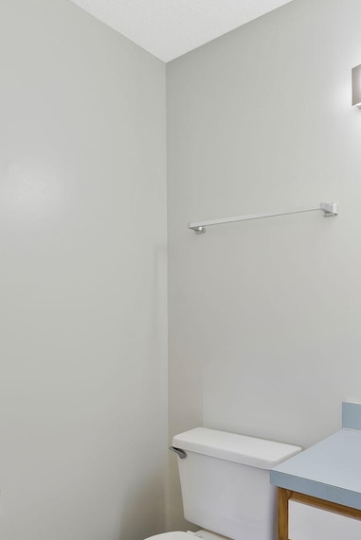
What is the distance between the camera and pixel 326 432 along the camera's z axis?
1.81m

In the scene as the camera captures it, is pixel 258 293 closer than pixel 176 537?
No

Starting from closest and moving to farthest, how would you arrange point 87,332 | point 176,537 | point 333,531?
point 333,531
point 176,537
point 87,332

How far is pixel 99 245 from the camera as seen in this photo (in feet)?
7.00

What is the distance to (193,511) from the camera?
1.92 m

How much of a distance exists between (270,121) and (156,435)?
62.2 inches

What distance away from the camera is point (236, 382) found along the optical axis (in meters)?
2.12

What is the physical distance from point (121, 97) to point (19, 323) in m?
1.18

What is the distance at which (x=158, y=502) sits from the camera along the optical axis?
2280 millimetres

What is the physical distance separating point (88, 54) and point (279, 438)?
185 centimetres

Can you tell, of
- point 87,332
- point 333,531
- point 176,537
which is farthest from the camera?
point 87,332

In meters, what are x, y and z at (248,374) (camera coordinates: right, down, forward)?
(0.31, 0.48, 2.08)

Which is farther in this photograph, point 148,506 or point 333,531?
point 148,506

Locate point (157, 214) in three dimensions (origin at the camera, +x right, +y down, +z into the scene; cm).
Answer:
(-12, -27, 247)

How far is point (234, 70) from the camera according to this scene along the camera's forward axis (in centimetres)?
228

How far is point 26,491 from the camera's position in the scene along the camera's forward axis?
5.62 feet

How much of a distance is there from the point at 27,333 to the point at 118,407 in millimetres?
598

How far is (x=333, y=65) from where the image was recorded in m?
1.96

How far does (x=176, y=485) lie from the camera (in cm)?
230

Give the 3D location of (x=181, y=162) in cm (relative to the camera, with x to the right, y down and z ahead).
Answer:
(1, -53, 247)

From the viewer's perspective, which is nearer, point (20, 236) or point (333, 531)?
point (333, 531)

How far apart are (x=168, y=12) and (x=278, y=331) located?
1448 millimetres

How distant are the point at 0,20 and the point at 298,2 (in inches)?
46.1
